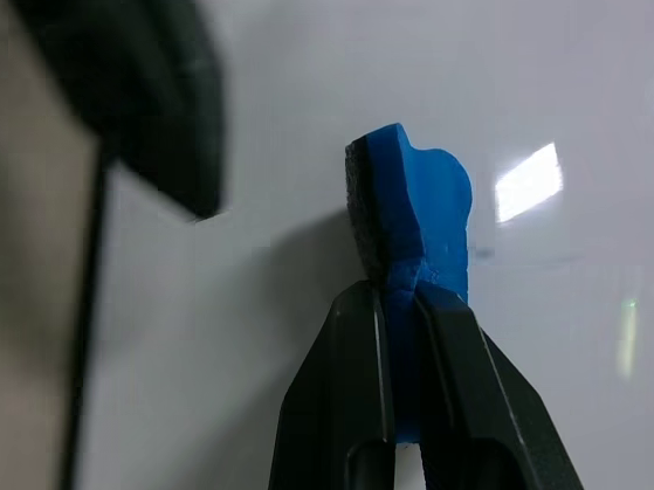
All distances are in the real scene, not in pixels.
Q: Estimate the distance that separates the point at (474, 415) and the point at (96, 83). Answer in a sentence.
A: distance from the point at (474, 415) to the point at (96, 83) is roughly 81 mm
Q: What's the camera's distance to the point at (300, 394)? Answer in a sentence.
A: From the lens, the point at (300, 394) is about 68 mm away.
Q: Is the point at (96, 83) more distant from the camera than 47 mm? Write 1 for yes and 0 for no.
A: 1
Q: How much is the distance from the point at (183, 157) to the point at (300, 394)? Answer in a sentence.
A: The direct distance between the point at (183, 157) and the point at (300, 394) works out to 46 mm.
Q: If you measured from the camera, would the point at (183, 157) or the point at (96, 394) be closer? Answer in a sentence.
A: Between the point at (183, 157) and the point at (96, 394), the one that comes first in depth is the point at (183, 157).
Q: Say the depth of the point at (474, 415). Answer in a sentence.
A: From where the picture was taken, the point at (474, 415) is about 60 mm away.
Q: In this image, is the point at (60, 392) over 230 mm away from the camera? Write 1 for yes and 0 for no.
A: 0
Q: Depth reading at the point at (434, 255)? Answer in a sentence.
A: The camera is separated from the point at (434, 255) by 97 mm.
